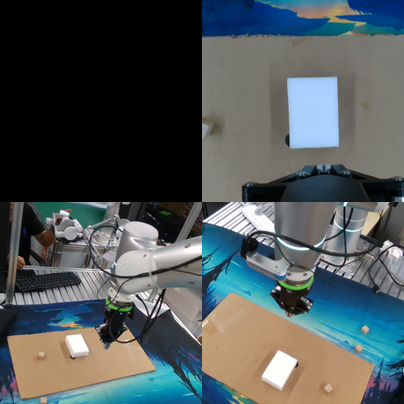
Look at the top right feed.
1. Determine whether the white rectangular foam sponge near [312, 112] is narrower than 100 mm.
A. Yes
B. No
A. Yes
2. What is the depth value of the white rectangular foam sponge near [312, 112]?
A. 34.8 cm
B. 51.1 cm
A. 34.8 cm
